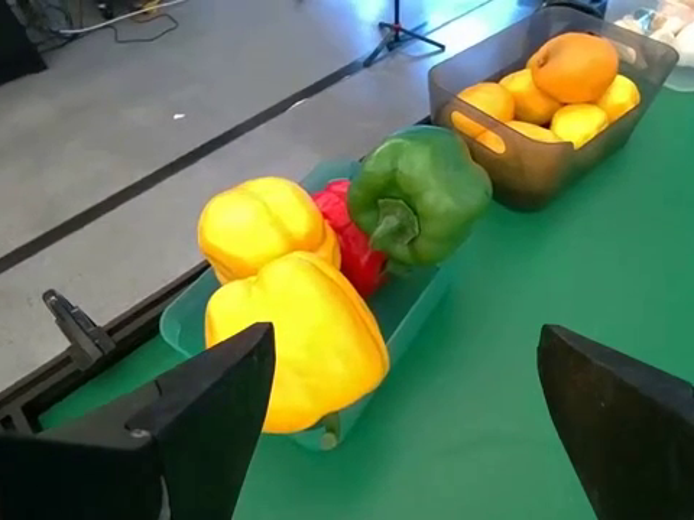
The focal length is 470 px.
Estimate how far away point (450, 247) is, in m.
0.269
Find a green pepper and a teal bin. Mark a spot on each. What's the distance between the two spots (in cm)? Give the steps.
Green pepper: at (421, 189), depth ≈ 24.9 cm
Teal bin: at (398, 301), depth ≈ 34.6 cm
Difference in the image plane ≈ 6.7 cm
Depth difference = 34.6 − 24.9 = 9.7 cm
Total distance = √(difference in the image plane² + depth difference²) = √(6.7² + 9.7²) = 11.8 cm
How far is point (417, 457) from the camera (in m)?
0.289
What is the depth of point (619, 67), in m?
0.437
